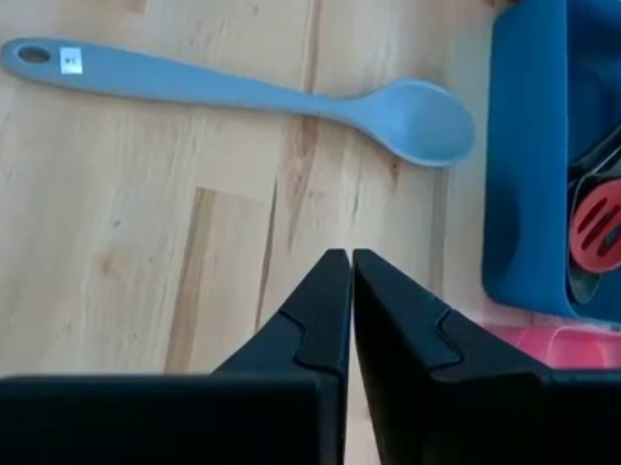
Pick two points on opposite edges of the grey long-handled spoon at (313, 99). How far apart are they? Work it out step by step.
Actual size ≈ 26.6 cm
Edge pixels: (26, 37), (474, 134)
Size in pixels = sqrt((474 - 26)^2 + (134 - 37)^2) = 458 px
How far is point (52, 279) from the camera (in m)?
0.21
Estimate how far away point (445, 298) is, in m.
0.33
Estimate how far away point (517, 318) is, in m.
0.36
